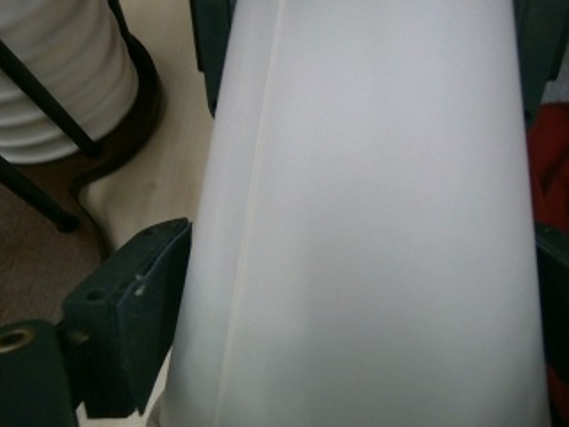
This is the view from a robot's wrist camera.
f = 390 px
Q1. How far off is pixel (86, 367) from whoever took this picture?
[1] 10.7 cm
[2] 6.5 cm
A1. 2

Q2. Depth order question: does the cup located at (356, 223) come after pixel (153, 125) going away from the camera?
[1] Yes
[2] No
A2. 2

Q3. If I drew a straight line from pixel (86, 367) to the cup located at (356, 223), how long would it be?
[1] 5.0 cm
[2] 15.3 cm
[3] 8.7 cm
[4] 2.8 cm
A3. 1

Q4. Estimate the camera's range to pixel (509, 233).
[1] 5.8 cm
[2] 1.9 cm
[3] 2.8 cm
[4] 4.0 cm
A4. 1

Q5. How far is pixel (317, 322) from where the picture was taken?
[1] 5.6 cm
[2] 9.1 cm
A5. 1

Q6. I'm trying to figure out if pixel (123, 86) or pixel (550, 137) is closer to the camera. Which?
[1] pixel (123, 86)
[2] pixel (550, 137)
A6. 1

